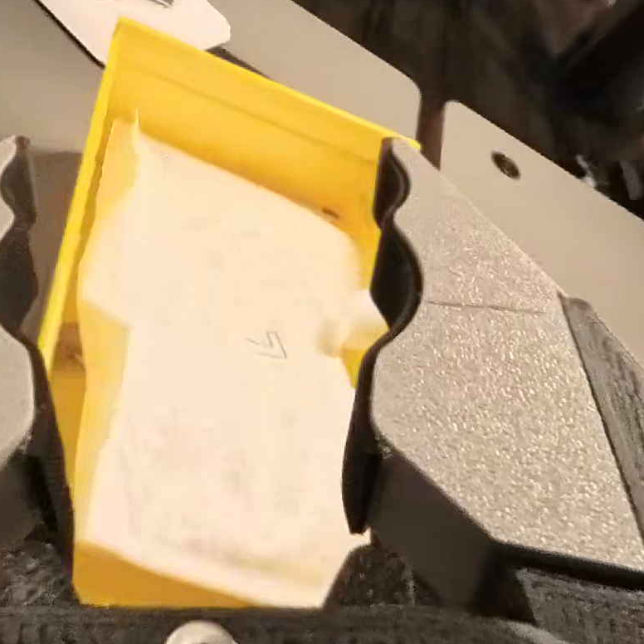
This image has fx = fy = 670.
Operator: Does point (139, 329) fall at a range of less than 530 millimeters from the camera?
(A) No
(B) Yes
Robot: (B)
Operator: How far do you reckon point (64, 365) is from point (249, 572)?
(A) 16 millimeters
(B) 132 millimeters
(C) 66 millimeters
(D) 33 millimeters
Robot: (B)
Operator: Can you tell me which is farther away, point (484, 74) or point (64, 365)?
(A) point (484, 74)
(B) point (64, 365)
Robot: (A)
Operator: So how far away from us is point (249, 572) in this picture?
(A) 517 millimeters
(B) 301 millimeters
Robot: (B)
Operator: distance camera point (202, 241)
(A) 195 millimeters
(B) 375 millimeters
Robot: (B)
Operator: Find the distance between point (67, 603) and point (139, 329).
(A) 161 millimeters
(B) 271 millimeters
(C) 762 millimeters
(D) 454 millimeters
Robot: (B)
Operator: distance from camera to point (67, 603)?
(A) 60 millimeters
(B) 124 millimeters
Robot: (A)
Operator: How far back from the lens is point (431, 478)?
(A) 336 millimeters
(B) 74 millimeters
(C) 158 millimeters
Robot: (B)
